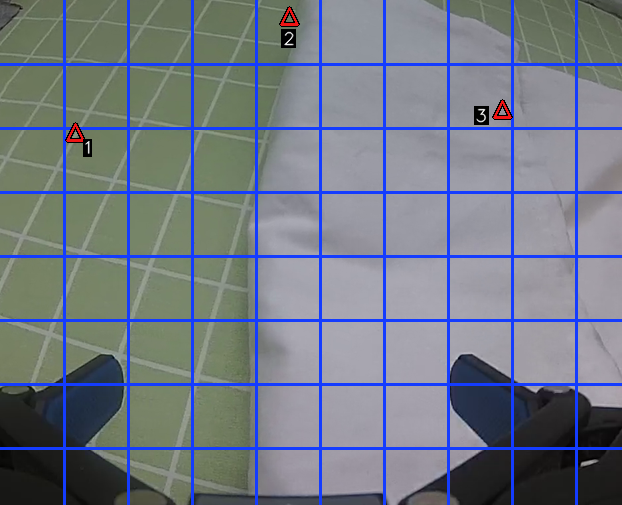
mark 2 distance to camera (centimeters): 34.9
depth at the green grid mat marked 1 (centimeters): 27.2
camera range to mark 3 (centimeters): 28.2
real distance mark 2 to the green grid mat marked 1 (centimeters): 18.4
